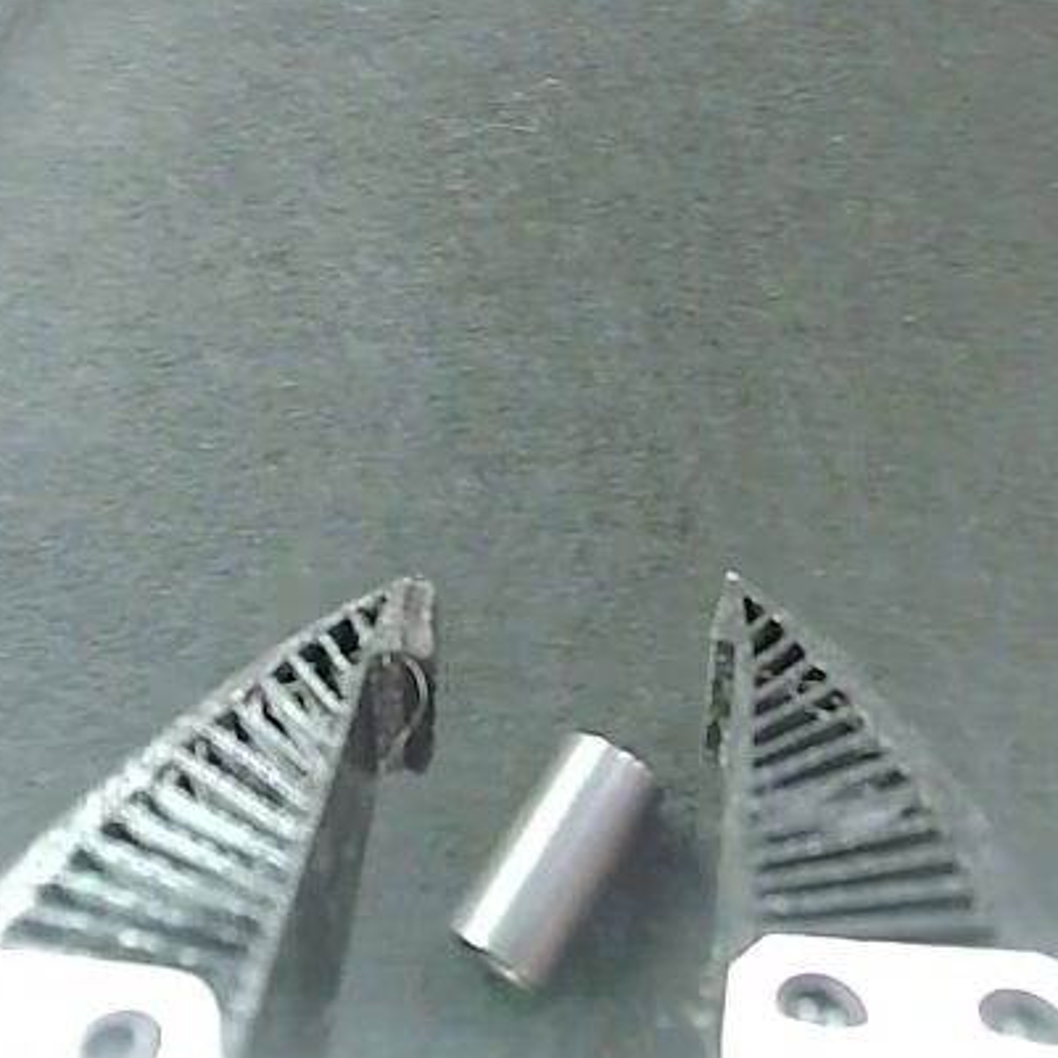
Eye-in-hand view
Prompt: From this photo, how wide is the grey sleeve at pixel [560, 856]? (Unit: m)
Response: 0.015

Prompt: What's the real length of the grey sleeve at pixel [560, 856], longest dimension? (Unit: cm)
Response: 3.4

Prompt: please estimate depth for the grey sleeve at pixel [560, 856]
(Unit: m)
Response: 0.162

